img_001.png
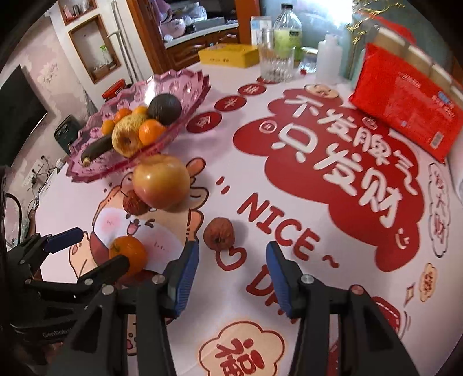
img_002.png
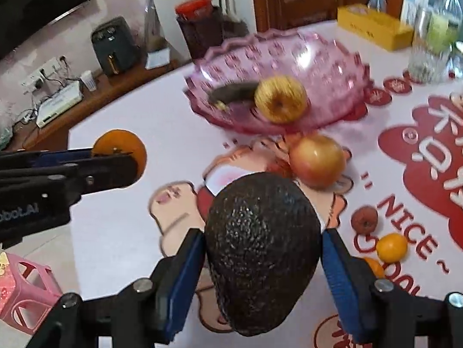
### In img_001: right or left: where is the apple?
left

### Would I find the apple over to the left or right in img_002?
right

